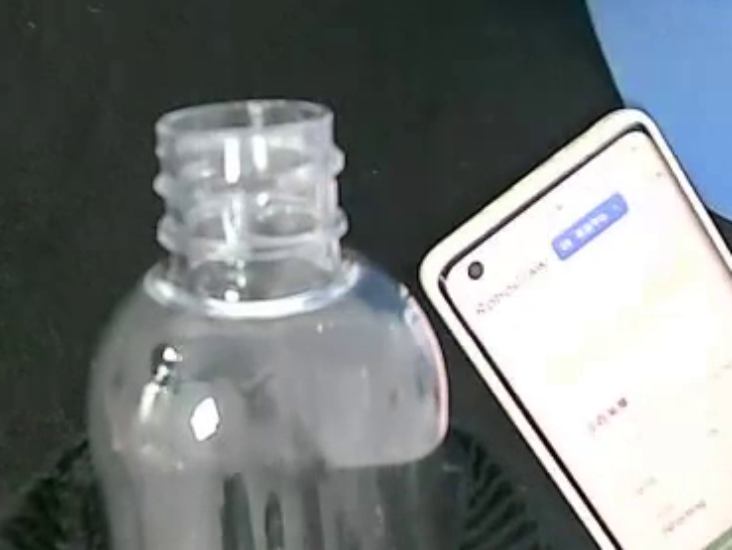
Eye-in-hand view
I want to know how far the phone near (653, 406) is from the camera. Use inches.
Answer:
10.1 in.
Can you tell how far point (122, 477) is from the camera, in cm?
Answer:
11.1 cm.
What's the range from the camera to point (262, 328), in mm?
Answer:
109 mm.
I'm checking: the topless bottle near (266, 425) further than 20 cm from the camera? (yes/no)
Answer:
No.
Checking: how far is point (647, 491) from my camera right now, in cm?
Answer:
25.9 cm.
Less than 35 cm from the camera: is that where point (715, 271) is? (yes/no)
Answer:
Yes.
